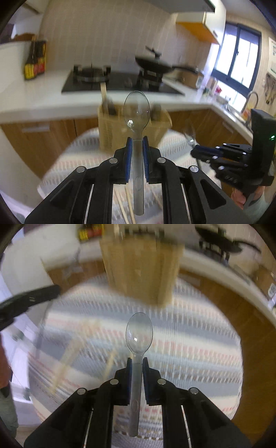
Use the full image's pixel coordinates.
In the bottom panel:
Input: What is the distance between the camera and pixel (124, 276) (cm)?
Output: 22.0cm.
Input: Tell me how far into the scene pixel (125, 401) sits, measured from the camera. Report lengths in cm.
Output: 6.9cm.
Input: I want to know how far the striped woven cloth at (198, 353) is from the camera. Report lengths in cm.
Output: 19.7cm.
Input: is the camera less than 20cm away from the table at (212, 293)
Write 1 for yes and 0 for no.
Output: 0
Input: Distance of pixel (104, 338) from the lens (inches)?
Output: 8.5in.
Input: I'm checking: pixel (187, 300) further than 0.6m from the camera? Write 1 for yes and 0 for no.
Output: 0
